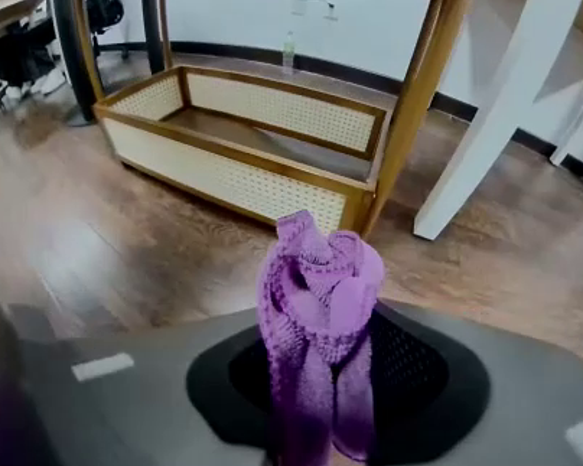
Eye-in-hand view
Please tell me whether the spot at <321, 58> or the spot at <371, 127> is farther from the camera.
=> spot at <321, 58>
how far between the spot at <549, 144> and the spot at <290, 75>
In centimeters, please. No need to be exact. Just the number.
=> 157
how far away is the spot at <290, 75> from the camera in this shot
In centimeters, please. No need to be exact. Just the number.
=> 103
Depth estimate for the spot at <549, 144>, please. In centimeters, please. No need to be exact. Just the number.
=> 60
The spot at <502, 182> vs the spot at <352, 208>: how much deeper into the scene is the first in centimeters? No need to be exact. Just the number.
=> 23
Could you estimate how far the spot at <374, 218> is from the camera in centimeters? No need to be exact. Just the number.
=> 30
